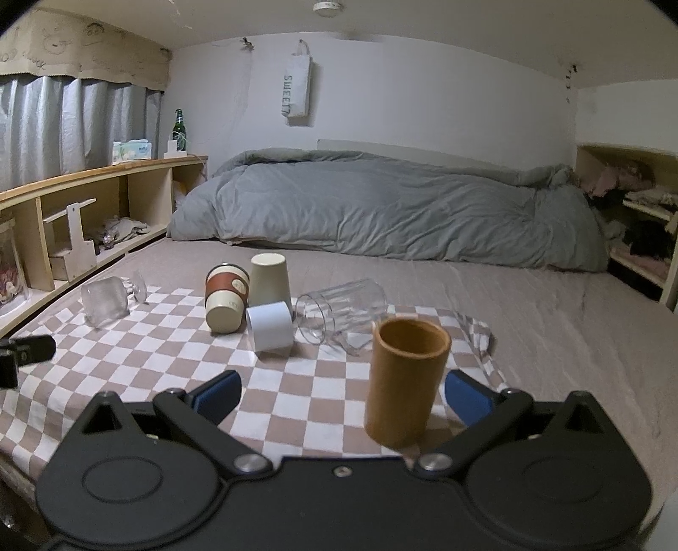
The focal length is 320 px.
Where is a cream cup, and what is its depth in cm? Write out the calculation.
Location: (270, 285)
Endpoints: (249, 280), (289, 282)
Span in the image = sqrt((289 - 249)^2 + (282 - 280)^2) = 40 px
Actual span: about 6.3 cm
Depth = focal length * actual span / span in the image = 320 * 6.3 / 40 = 50.4 cm
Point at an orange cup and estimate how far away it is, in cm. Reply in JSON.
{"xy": [406, 384], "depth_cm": 26.0}
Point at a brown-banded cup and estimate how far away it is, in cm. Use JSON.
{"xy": [226, 303], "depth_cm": 44.5}
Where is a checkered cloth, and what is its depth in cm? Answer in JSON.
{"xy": [170, 339], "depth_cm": 42.9}
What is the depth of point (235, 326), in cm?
46.1
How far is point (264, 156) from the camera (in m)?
1.270
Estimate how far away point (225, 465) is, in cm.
5.4
